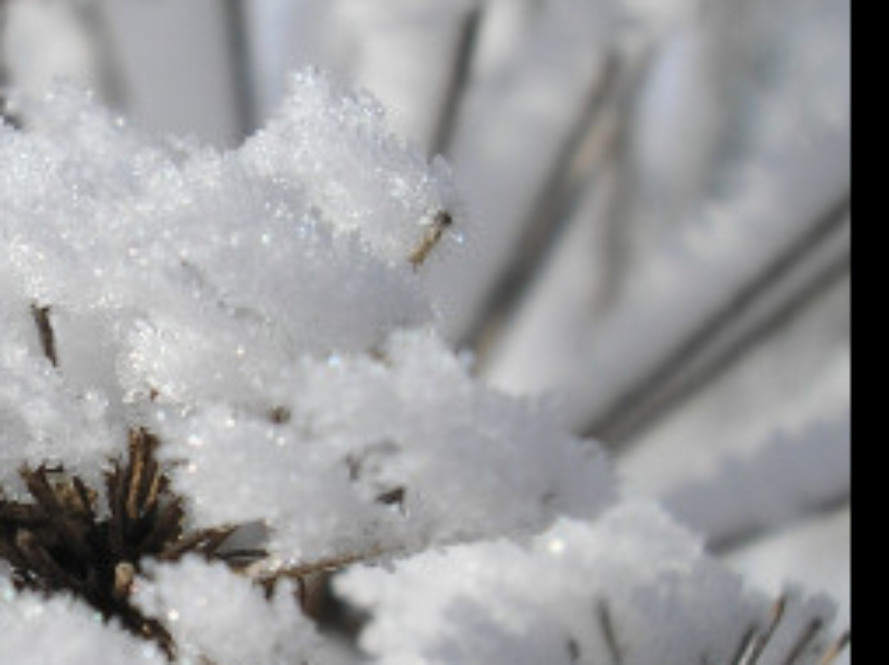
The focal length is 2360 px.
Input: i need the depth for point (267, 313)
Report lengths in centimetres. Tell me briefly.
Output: The photo places point (267, 313) at a depth of 14.4 centimetres.
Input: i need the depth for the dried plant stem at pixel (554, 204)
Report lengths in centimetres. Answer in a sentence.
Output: The photo places the dried plant stem at pixel (554, 204) at a depth of 24.5 centimetres.
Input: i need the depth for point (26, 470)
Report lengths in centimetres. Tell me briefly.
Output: The photo places point (26, 470) at a depth of 15.0 centimetres.
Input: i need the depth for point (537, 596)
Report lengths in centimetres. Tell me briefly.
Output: The photo places point (537, 596) at a depth of 16.0 centimetres.
